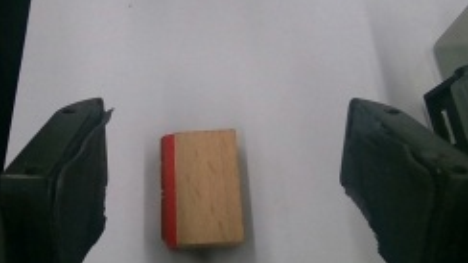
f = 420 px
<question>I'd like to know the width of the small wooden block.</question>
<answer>about 1.0 inches</answer>
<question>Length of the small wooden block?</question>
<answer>about 1.4 inches</answer>
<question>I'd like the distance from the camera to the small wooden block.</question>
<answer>about 5.1 inches</answer>
